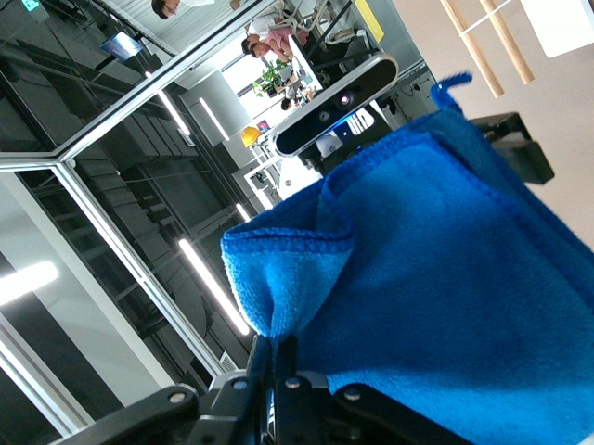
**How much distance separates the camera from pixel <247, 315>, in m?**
0.145 meters

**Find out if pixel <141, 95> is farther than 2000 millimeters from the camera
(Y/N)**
N

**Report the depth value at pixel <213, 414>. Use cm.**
9.7 centimeters

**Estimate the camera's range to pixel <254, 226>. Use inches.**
5.6 inches

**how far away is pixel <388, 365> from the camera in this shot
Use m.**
0.138 meters

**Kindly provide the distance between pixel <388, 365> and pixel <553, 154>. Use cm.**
83.3 centimeters

